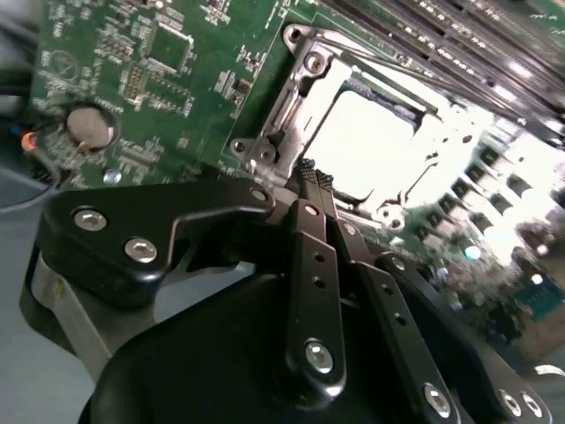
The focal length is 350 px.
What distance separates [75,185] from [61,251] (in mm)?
137

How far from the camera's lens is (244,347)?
2.64 inches

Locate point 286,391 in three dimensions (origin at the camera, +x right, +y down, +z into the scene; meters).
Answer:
(0.001, 0.031, 0.060)

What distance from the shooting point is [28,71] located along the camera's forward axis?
0.550 feet

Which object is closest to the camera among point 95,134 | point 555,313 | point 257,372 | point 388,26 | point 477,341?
point 257,372

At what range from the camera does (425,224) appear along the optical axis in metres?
0.193

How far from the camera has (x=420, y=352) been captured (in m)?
0.074

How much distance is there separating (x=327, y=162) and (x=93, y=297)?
0.395ft

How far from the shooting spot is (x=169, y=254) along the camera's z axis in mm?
75

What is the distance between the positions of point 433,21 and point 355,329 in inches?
4.94

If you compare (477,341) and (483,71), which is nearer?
(477,341)

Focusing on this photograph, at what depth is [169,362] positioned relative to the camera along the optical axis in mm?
58

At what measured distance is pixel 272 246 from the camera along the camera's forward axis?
0.369 ft

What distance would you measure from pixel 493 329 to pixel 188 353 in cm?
23.6

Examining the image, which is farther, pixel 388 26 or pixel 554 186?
pixel 554 186

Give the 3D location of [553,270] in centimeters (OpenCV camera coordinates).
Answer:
(15.3, 3.4, 19.4)

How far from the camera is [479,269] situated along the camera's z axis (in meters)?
0.209

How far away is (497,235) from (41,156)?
23.2cm

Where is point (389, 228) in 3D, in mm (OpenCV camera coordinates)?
(60, 10, 194)

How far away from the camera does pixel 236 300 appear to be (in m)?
0.077

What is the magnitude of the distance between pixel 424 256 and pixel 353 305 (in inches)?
5.15

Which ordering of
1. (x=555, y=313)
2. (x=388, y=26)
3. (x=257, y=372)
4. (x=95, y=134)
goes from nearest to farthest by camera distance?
(x=257, y=372) < (x=388, y=26) < (x=95, y=134) < (x=555, y=313)

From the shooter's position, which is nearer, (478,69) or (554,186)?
(478,69)
